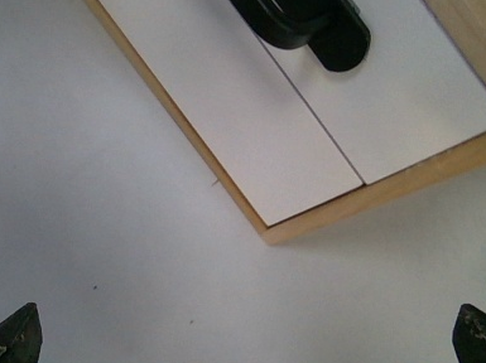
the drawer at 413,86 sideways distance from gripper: right by 3 inches
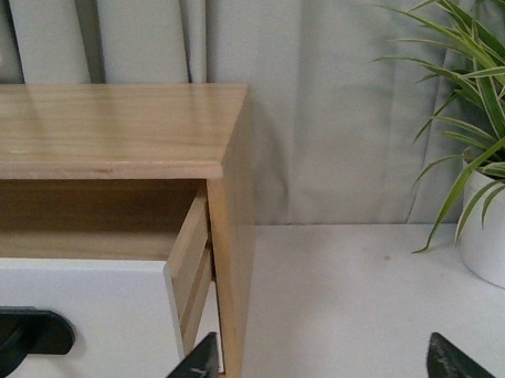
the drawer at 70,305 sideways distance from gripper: left by 4 inches
